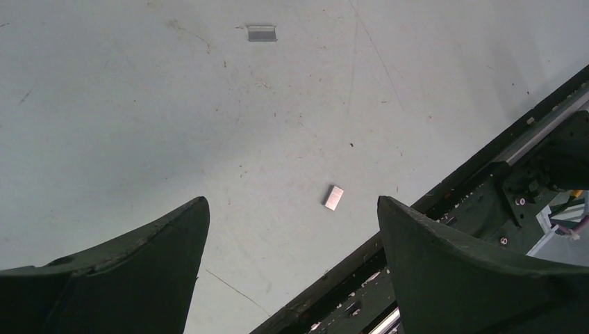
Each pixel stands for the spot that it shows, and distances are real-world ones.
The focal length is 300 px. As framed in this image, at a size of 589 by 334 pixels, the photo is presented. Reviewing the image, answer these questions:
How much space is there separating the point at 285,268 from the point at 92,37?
0.254 meters

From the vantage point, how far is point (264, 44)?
0.279m

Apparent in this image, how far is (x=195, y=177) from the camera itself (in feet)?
0.844

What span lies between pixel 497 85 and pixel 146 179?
0.419m

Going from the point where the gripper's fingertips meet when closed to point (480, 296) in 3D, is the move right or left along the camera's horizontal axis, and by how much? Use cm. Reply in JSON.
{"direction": "right", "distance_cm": 4.3}

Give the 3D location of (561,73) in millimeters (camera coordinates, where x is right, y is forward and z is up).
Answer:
(374, 417, 133)

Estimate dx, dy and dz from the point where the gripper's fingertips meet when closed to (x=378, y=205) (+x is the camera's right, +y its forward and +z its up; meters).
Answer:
(0.044, 0.006, -0.002)

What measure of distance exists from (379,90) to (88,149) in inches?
10.84

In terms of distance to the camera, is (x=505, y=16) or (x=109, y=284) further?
(x=505, y=16)

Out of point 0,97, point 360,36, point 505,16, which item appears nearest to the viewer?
point 0,97

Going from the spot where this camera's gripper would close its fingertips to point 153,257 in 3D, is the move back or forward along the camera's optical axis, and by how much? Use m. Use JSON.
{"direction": "back", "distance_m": 0.058}

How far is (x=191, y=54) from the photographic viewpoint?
0.844ft

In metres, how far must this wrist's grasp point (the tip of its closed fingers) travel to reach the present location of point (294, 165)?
0.139

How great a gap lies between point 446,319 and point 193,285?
0.316ft

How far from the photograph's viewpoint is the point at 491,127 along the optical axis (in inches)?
14.67

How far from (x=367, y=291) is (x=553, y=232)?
0.295 meters

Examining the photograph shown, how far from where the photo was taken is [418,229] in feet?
0.331

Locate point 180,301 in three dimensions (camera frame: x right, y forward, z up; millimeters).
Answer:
(-44, 113, -51)

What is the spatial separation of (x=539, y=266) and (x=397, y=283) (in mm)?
66

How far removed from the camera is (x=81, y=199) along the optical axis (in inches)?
9.03

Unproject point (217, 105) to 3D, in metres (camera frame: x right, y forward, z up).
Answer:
(-0.069, 0.264, 0.055)

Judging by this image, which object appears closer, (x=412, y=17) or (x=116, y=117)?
(x=116, y=117)

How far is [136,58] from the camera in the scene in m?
0.243

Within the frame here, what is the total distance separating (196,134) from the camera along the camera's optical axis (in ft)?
0.846

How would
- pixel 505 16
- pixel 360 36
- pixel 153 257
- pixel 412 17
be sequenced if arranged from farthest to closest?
pixel 505 16, pixel 412 17, pixel 360 36, pixel 153 257

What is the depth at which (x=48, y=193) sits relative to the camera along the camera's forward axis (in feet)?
0.731

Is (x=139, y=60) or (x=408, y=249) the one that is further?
(x=139, y=60)
